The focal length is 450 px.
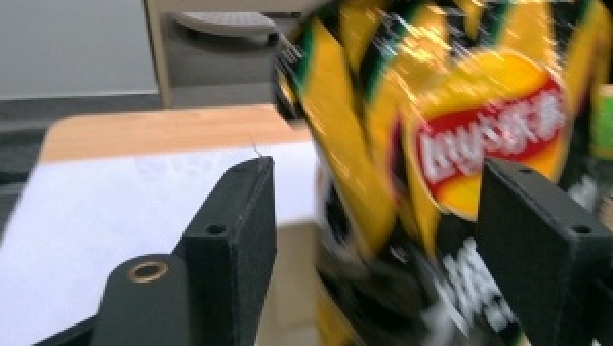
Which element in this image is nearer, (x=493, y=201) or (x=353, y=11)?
(x=493, y=201)

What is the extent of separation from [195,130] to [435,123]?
1.046 ft

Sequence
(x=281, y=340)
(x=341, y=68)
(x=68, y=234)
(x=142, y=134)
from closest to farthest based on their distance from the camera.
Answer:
(x=341, y=68)
(x=281, y=340)
(x=68, y=234)
(x=142, y=134)

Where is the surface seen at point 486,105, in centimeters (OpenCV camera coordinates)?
(5.3, -2.0, 12.7)

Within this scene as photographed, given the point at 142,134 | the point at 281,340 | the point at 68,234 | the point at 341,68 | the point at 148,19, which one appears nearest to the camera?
the point at 341,68

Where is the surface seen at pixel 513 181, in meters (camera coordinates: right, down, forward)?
(0.041, 0.002, 0.085)

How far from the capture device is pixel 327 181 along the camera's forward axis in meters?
0.126

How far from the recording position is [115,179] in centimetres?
33.8

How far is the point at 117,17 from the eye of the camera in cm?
123.8

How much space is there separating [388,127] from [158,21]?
51.67 inches

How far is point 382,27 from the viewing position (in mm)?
122

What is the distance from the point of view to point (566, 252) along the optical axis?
67 mm

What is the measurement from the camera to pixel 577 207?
0.241ft

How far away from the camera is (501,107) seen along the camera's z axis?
0.421 feet

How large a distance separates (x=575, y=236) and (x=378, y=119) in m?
0.064

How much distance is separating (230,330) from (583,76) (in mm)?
134

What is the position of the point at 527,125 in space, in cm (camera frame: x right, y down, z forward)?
(6.7, -1.4, 13.0)

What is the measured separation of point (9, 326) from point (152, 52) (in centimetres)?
120.5

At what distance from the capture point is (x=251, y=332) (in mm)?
81

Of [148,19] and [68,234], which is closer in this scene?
[68,234]

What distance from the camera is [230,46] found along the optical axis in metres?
1.834

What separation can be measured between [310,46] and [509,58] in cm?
6.0
